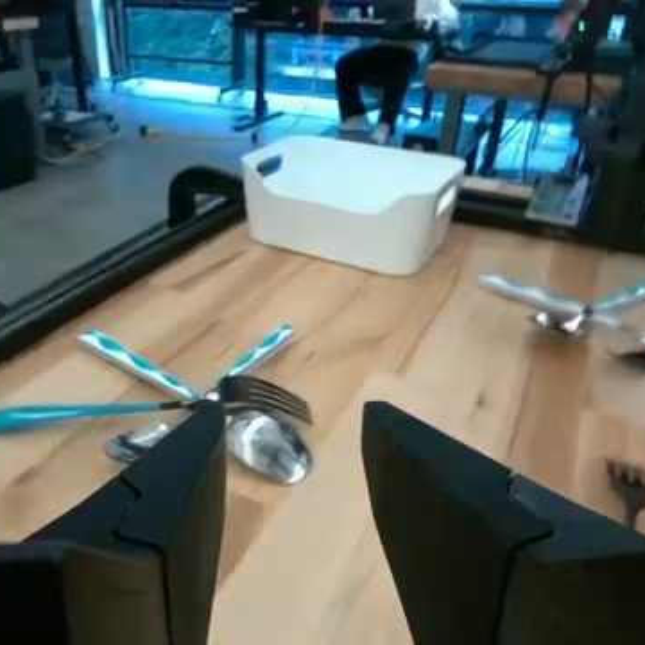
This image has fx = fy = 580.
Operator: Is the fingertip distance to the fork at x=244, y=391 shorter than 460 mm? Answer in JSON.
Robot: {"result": true}
